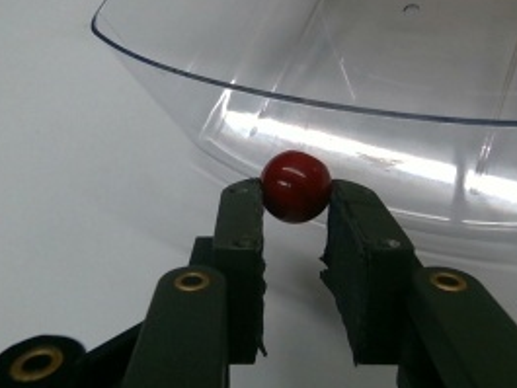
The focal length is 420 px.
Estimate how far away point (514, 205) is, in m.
0.123
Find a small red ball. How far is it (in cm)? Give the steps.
Pixel: (293, 174)
Endpoints: (262, 186), (330, 186)
Size in pixels = 330 - 262 = 68 px
Real size ≈ 1.5 cm
Distance = focal length · real size / size in pixels = 420 · 1.5 / 68 = 9.3 cm
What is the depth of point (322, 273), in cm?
12.1
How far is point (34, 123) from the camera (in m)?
0.203
